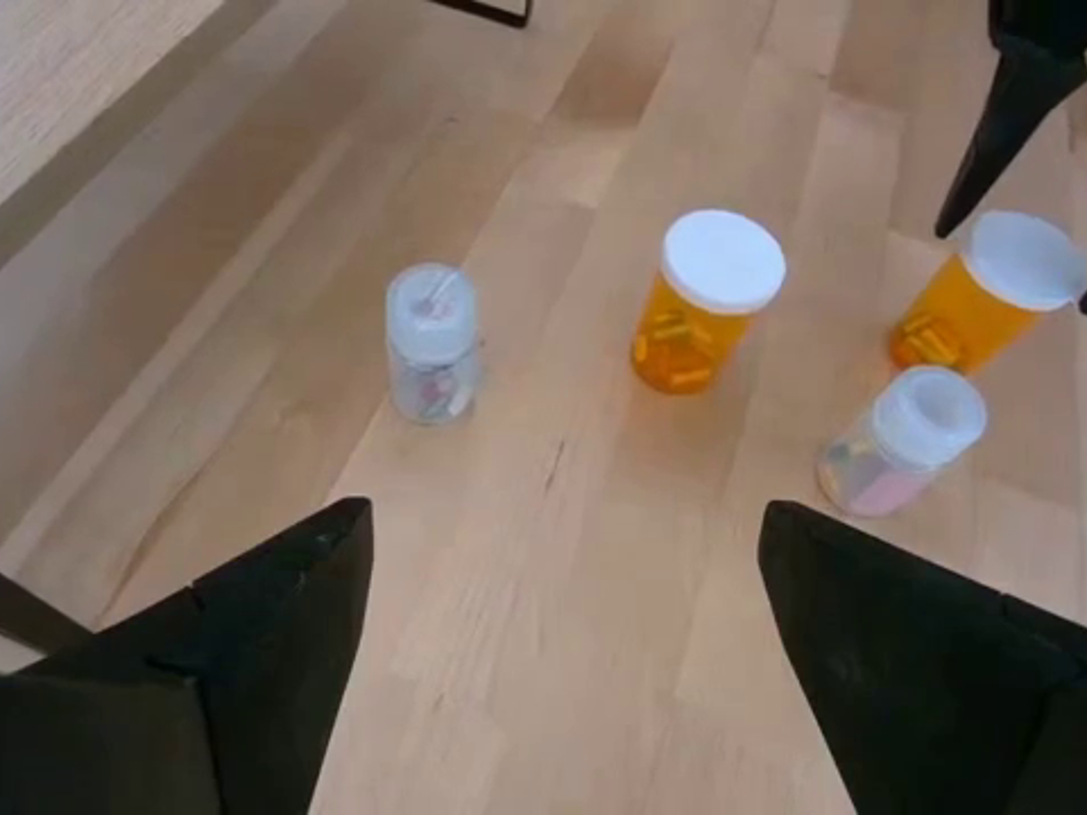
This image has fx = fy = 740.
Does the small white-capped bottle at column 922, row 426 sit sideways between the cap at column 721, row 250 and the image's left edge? No.
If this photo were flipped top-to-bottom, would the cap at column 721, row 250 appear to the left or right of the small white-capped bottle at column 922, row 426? Left.
